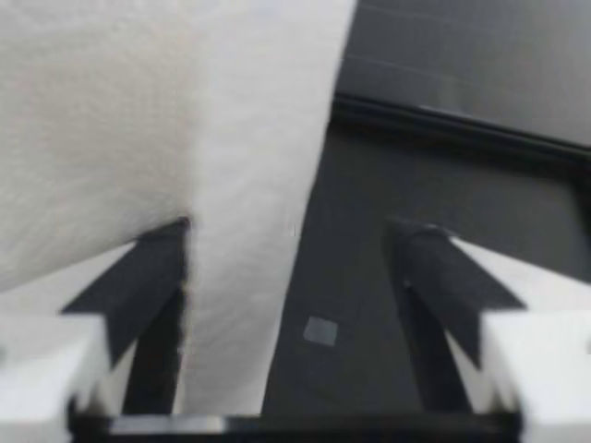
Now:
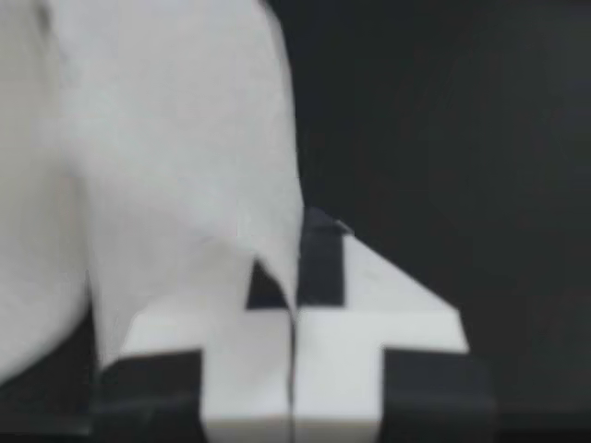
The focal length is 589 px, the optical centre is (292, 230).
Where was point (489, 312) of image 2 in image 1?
out of view
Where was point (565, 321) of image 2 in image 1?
out of view
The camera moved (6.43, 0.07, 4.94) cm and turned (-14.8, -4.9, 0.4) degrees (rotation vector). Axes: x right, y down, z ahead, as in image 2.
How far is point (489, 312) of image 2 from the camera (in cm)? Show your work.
Same point in image 1: out of view, so can't triangulate
Depth ≈ 29.6 cm
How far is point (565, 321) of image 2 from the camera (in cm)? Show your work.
Same point in image 1: out of view, so can't triangulate
Depth ≈ 29.7 cm
